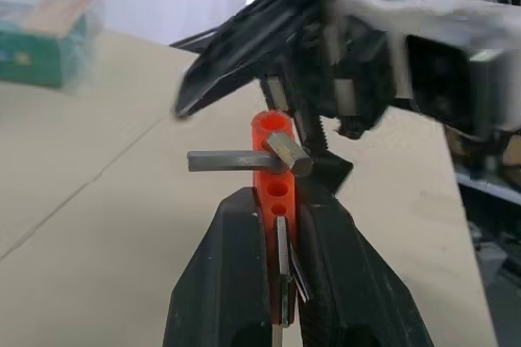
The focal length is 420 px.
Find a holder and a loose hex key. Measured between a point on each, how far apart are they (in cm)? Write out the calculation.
Holder: at (262, 176), depth ≈ 8.5 cm
Loose hex key: at (231, 163), depth ≈ 8.9 cm
Offset across the image ≈ 0.7 cm
Depth offset = 8.9 - 8.5 = 0.4 cm
Straight-line distance = √(offset across the image² + depth offset²) = √(0.7² + 0.4²) = 0.8 cm
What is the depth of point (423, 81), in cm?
16.5
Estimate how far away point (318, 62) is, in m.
0.179
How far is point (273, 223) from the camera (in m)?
0.081
